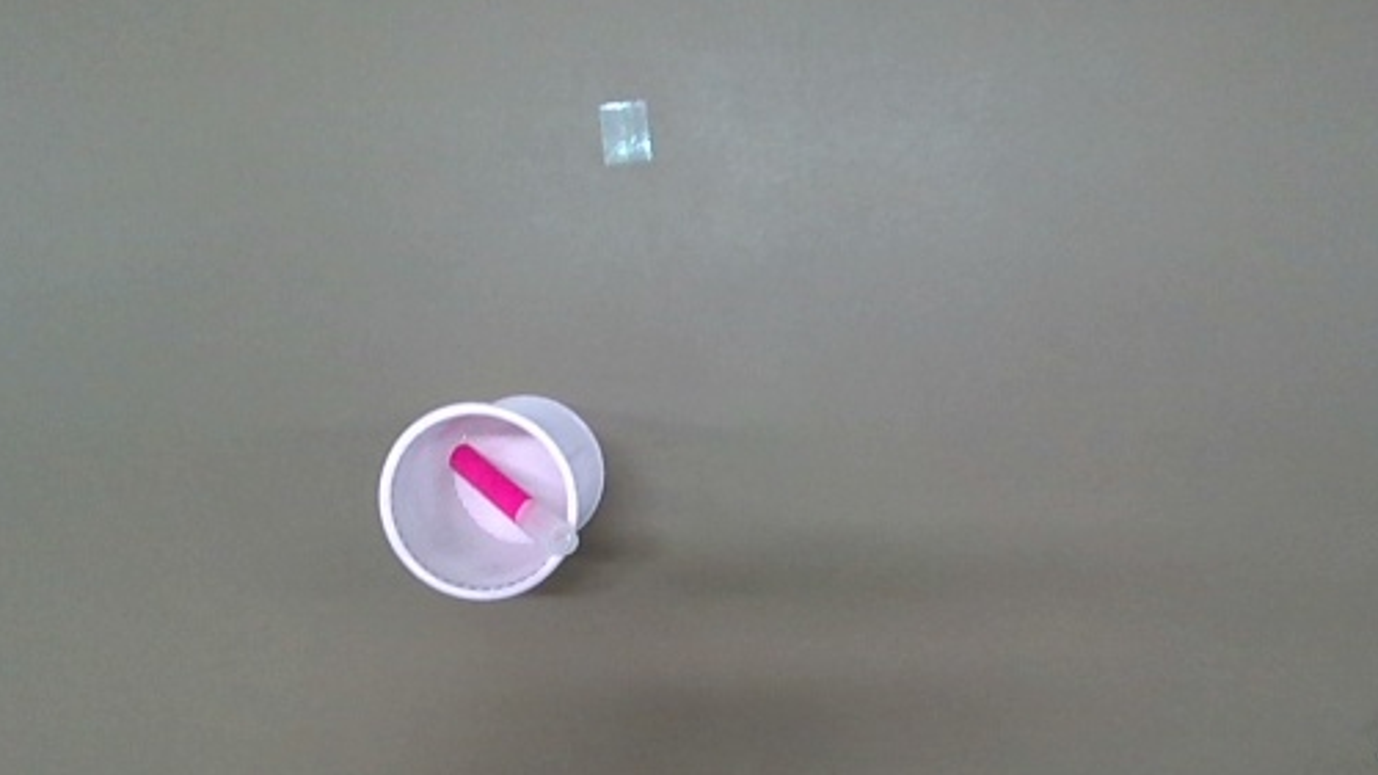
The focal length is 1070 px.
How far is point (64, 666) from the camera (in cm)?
59.8
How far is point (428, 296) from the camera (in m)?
0.559
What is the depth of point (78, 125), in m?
0.545
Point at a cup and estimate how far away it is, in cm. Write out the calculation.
Location: (456, 541)
Edges: (380, 514), (602, 485)
Span in pixels = sqrt((602 - 380)^2 + (514 - 485)^2) = 224 px
True span: about 11.1 cm
Distance from the camera = focal length * true span / span in pixels = 1070 * 11.1 / 224 = 53.0 cm
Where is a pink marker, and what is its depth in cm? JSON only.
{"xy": [475, 470], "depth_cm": 55.0}
